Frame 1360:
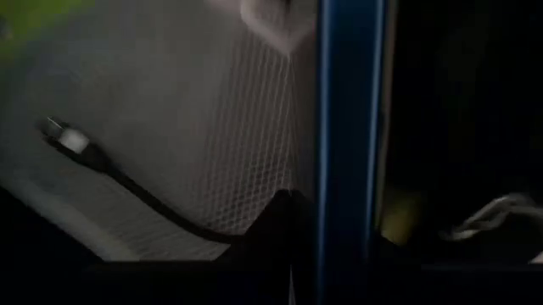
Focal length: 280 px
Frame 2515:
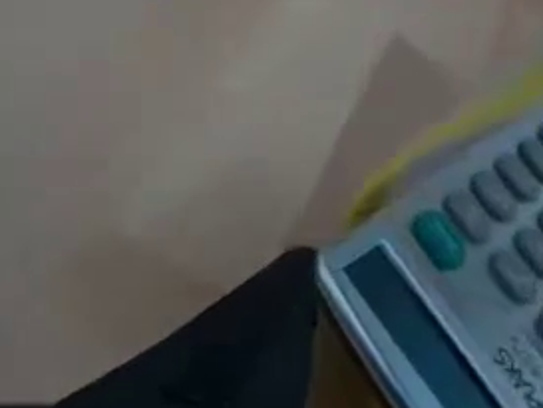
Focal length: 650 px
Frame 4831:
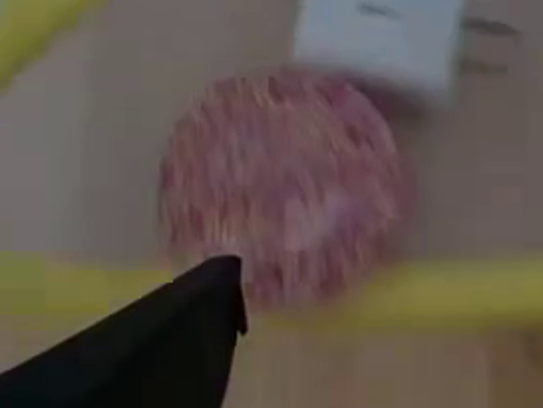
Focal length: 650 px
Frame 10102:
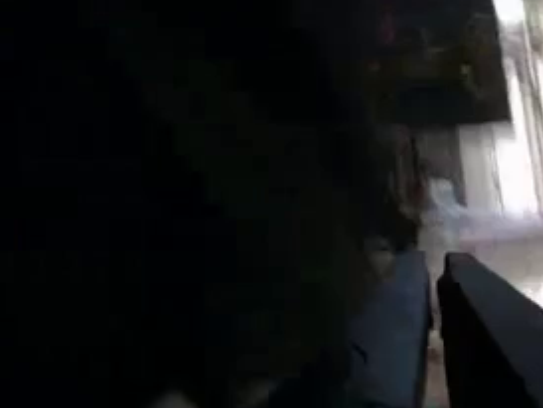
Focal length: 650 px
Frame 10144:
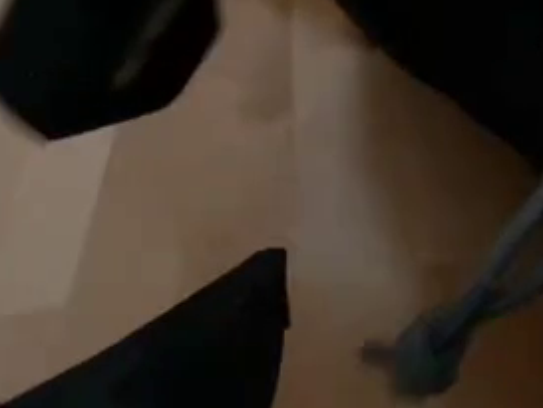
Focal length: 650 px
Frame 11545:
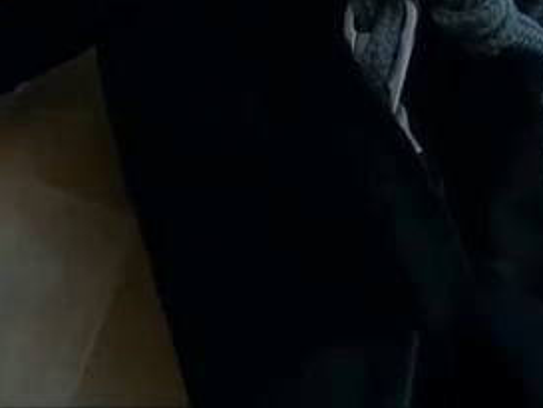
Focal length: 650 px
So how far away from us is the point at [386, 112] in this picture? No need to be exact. 12 centimetres
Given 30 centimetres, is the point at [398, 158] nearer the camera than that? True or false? true
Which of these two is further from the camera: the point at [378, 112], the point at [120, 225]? the point at [120, 225]
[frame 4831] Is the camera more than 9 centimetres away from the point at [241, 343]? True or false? true
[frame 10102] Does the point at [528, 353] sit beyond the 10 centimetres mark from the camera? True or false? false
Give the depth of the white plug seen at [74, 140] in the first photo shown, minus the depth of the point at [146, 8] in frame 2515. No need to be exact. -6 centimetres
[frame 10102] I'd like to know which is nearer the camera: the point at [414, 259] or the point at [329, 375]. the point at [329, 375]
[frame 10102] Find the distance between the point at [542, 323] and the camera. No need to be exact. 7 centimetres
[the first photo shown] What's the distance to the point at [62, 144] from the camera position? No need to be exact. 15 centimetres
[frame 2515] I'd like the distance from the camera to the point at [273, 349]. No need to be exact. 8 centimetres
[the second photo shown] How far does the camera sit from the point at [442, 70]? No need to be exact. 26 centimetres
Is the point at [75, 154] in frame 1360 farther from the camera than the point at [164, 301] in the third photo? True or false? true
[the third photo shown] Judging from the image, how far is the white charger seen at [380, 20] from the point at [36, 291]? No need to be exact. 14 centimetres
